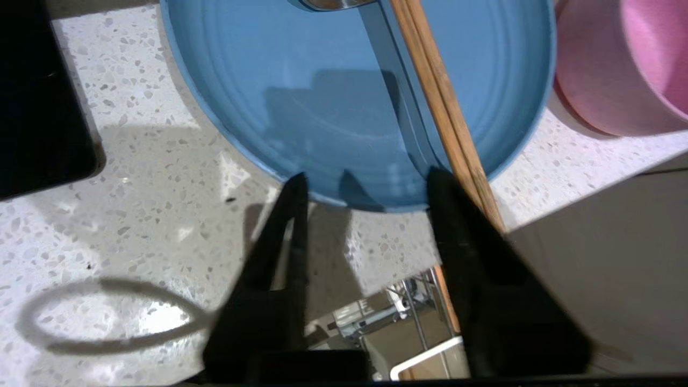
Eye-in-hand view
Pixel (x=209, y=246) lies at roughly 17 cm from the camera.
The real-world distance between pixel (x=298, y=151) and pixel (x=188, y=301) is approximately 9 cm.
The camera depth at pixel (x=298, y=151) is 18 cm.
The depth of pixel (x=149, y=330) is 16 cm.
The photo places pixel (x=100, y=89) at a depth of 16 cm.
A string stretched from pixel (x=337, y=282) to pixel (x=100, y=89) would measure 15 cm.
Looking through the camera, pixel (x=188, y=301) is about 17 cm away.
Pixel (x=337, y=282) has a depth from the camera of 19 cm.
